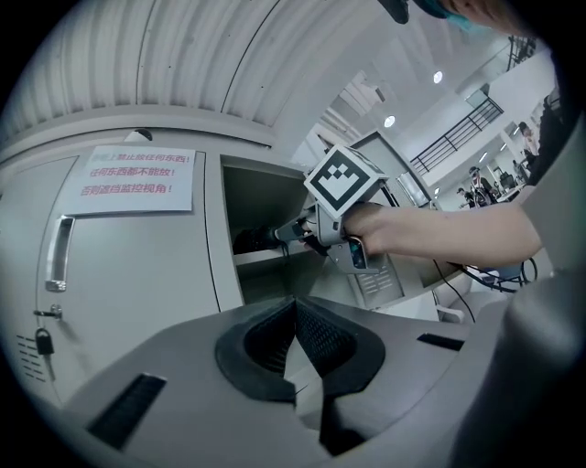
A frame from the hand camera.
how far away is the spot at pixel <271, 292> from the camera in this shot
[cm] 57.8 cm
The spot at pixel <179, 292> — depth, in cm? 13.0 cm
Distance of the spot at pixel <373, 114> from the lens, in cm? 303.3 cm
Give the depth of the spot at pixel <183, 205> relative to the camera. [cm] 17.1 cm
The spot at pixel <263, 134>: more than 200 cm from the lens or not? No
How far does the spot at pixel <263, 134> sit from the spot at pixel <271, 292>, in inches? 47.4 in
